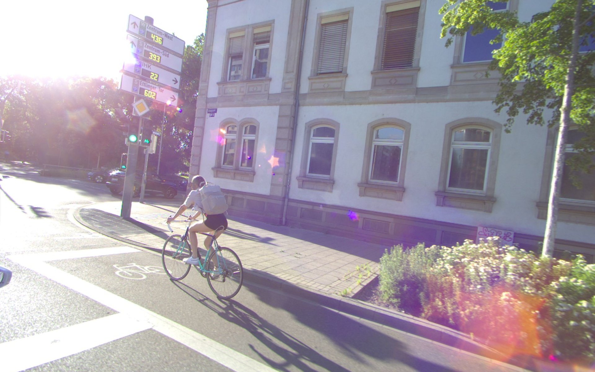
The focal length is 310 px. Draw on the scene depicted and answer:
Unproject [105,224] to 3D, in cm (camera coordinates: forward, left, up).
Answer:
(851, 538, -80)

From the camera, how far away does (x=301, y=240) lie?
8.88 m

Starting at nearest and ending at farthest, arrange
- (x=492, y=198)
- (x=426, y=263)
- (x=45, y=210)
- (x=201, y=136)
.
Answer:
1. (x=426, y=263)
2. (x=492, y=198)
3. (x=45, y=210)
4. (x=201, y=136)

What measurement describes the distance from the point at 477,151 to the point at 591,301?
5.70m

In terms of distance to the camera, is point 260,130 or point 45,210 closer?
point 45,210

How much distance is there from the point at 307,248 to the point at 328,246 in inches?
34.5

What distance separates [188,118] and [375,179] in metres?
25.6

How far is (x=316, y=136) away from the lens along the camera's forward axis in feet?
37.4

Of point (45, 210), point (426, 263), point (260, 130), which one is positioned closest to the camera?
point (426, 263)

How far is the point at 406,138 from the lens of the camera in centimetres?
957

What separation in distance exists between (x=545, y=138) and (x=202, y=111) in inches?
491

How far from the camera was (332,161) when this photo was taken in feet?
35.6

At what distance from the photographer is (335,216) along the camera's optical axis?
34.9 ft

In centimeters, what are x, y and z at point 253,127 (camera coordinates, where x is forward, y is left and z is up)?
(1268, 189, 268)

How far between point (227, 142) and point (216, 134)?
573mm

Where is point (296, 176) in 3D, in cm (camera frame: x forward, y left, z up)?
(1158, 9, 65)

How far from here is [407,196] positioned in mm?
9485

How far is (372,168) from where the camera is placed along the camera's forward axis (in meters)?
10.3

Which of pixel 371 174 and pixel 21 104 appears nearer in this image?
pixel 371 174

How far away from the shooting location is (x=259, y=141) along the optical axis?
483 inches

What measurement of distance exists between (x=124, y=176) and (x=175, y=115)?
41.5ft

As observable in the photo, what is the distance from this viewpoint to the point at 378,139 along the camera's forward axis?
1019 cm
